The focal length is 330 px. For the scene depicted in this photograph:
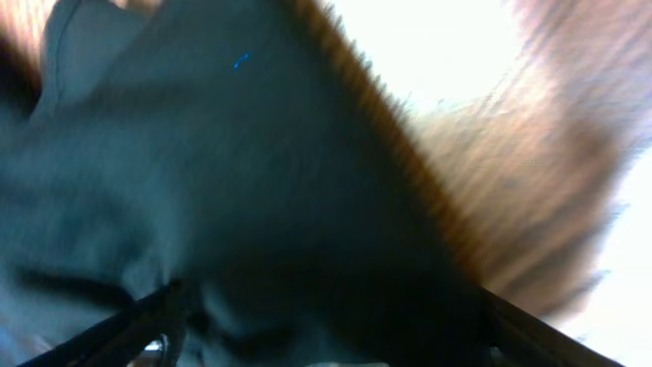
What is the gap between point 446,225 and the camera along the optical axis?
0.09 meters

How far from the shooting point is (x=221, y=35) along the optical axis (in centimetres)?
9.0

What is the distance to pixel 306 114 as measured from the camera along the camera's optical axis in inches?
3.61

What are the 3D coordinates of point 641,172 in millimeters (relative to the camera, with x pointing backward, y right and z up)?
(-69, 67, 2)

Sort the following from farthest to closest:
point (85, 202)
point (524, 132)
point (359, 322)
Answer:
point (85, 202) > point (359, 322) > point (524, 132)

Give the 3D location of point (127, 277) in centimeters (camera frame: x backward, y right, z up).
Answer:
(-13.3, -7.9, -3.9)

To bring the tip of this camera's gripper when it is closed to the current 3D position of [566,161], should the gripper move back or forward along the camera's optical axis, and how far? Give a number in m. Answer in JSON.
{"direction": "back", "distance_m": 0.021}

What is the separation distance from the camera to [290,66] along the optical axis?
3.49 inches

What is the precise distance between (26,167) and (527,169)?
0.18 meters

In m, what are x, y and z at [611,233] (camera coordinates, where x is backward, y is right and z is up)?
(-0.076, 0.067, -0.012)

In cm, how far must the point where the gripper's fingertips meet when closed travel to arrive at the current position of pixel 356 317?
1.2

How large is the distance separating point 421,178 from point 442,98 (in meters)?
0.02

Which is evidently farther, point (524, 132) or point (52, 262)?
point (52, 262)

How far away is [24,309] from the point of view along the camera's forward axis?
0.15 meters

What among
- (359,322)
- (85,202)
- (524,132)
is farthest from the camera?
(85,202)

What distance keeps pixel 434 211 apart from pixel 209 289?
0.248ft

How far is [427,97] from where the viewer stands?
0.262ft

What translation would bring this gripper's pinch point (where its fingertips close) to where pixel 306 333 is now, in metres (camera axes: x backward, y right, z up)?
(-0.009, -0.005, -0.013)

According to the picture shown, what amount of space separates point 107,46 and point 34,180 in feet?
0.23

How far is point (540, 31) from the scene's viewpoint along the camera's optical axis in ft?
0.22

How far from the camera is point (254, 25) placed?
0.09m

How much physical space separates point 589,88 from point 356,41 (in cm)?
5.1

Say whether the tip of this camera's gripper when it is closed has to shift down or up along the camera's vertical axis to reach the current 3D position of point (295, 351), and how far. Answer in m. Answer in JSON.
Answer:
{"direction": "down", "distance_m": 0.020}

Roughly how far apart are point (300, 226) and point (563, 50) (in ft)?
0.25

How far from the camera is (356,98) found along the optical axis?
0.286 feet

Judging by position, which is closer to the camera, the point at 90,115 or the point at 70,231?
the point at 90,115

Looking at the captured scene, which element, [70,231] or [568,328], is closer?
[568,328]
